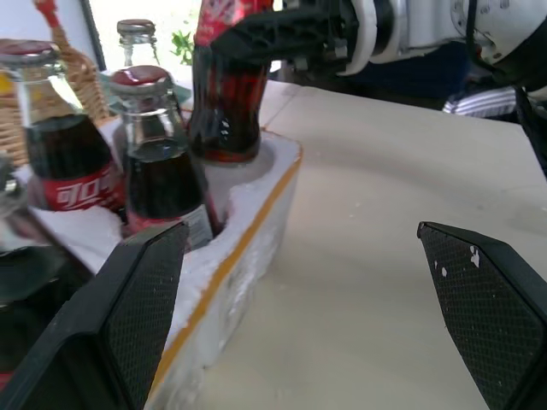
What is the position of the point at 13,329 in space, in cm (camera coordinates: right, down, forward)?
(-9.2, 4.4, 11.9)

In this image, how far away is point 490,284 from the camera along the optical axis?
69 millimetres

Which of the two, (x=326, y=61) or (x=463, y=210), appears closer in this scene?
(x=326, y=61)

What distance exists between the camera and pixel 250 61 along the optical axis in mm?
205

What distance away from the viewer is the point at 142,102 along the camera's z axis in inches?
6.32

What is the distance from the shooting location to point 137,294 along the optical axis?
6.6 cm

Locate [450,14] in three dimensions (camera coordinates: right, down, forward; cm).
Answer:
(11.8, -12.8, 22.1)

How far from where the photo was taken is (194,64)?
0.718 feet

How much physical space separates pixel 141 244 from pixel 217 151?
0.179 m

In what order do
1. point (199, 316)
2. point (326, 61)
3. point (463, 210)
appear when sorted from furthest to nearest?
point (463, 210)
point (326, 61)
point (199, 316)

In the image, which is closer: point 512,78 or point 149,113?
point 149,113

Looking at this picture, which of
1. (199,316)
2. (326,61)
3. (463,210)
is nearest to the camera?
(199,316)

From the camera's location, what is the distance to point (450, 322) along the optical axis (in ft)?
0.281

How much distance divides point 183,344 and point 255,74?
0.528 feet

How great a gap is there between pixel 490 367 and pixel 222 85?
199 mm

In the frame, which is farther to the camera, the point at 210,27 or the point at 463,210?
the point at 463,210

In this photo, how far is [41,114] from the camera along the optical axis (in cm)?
19.2

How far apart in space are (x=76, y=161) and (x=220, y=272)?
0.379 feet

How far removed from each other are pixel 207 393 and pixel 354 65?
236 mm

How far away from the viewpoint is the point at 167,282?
8.5cm

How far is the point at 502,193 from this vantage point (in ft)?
1.364

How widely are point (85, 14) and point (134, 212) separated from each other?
3.234ft

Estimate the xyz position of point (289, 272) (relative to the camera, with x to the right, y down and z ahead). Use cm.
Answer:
(1.5, 5.8, 29.8)
